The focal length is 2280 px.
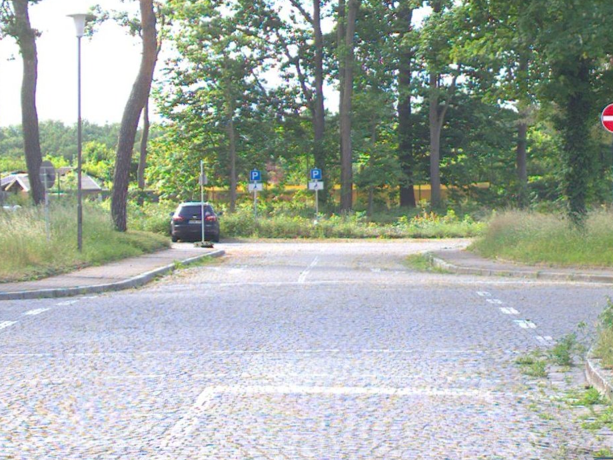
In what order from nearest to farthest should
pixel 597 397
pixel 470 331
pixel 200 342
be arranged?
1. pixel 597 397
2. pixel 200 342
3. pixel 470 331

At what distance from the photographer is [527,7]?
164 feet

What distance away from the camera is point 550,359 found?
21.0 metres

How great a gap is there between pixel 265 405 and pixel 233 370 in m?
3.29

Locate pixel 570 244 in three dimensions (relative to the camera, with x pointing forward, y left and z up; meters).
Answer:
(49.73, -5.77, -0.31)

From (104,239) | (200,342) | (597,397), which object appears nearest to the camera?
(597,397)

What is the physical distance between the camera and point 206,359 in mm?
20862

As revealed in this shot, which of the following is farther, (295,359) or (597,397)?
(295,359)

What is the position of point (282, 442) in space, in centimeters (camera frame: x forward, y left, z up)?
(1397, 15, -129)

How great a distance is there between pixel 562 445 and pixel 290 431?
1742mm

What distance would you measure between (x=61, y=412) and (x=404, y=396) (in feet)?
9.06

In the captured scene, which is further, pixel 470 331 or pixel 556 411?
pixel 470 331

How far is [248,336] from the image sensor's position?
80.3 feet

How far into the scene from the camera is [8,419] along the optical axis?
52.0ft

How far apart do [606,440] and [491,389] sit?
10.4 feet

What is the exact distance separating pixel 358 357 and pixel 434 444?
23.7ft

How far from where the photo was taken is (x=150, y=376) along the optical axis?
19.3m

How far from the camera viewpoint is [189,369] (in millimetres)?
19935

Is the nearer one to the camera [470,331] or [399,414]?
[399,414]

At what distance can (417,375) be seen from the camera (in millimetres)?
19384

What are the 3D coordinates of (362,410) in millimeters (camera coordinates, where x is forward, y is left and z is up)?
(16215, -401, -1270)

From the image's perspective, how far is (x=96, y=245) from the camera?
50613 millimetres

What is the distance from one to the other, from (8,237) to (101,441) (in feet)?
104
